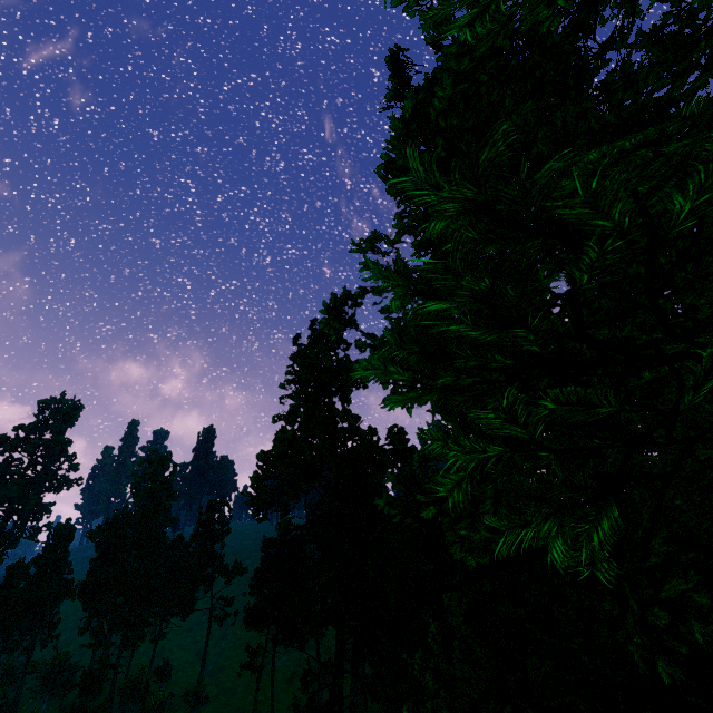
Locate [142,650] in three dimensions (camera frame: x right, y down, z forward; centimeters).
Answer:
(-4459, 6104, 7412)

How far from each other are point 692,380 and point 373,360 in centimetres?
163

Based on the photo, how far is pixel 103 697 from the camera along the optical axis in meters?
60.9

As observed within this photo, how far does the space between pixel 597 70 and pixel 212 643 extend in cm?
10201

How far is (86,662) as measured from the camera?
71688 millimetres

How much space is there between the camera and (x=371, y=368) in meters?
2.55

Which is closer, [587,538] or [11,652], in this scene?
[587,538]

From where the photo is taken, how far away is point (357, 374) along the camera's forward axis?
8.37 ft

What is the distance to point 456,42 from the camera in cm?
941

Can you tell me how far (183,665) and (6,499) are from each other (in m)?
50.8

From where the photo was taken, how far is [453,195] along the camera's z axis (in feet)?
5.73

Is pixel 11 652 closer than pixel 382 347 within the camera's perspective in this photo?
No

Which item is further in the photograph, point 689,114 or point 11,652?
point 11,652

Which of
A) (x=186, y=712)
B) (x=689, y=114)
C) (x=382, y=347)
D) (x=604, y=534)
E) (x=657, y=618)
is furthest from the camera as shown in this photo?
(x=186, y=712)

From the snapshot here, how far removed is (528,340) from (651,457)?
4044 mm

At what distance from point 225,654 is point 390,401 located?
92.0 meters

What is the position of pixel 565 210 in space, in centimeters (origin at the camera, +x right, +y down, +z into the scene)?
(95, -67, 162)

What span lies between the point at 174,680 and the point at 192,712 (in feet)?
41.3

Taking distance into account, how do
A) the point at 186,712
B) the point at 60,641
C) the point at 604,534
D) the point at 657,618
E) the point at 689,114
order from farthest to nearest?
the point at 60,641, the point at 186,712, the point at 657,618, the point at 689,114, the point at 604,534

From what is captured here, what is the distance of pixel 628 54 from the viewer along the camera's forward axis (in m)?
16.1

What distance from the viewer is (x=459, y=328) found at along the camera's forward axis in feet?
6.81

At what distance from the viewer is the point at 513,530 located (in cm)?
176

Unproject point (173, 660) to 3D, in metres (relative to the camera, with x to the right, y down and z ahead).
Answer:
(-36.02, 59.66, 70.06)
